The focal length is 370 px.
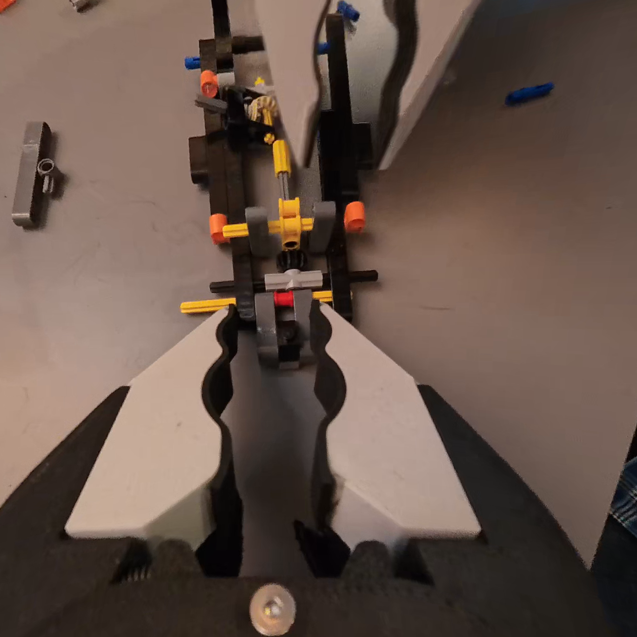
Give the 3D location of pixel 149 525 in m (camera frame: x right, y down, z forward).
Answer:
(-0.029, 0.035, 0.057)

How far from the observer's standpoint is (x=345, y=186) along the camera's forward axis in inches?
6.83

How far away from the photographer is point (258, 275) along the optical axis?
16.4 centimetres

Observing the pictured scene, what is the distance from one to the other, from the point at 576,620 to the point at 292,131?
0.15 m

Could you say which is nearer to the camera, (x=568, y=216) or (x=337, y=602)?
(x=337, y=602)

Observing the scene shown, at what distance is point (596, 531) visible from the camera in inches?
5.83

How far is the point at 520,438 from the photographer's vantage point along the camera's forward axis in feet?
0.52

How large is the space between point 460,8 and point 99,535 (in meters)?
0.17

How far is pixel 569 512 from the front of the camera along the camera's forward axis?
0.490 feet

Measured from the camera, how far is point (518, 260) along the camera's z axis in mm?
187

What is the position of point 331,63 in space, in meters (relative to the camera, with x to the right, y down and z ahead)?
(0.004, -0.121, 0.193)

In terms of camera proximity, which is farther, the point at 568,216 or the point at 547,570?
the point at 568,216

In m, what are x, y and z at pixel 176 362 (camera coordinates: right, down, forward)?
(-0.039, 0.012, 0.097)

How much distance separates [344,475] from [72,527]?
48mm

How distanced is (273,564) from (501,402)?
0.363 feet

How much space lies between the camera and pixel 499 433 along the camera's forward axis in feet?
0.51

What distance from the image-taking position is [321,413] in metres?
0.15

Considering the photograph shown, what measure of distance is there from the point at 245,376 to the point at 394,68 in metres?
0.12

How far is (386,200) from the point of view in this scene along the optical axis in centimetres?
18.9

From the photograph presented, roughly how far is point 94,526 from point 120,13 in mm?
265
